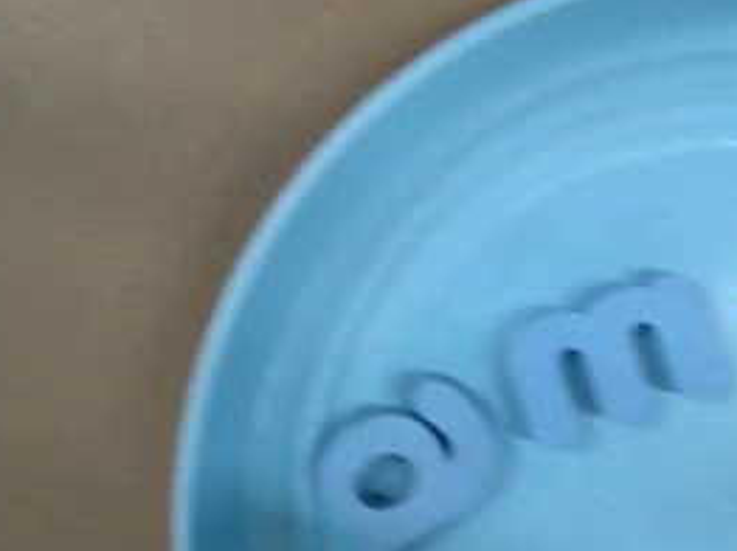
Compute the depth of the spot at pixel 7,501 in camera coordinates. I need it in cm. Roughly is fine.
It's about 22 centimeters away.
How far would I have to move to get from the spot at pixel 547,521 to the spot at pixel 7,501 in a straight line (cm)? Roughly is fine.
My estimate is 10 centimeters.
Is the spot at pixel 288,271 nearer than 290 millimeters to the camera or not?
Yes.
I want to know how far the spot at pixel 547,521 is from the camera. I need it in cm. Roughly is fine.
It's roughly 20 centimeters from the lens.
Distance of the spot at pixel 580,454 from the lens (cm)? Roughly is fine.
20 centimeters or so.
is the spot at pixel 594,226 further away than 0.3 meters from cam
No.
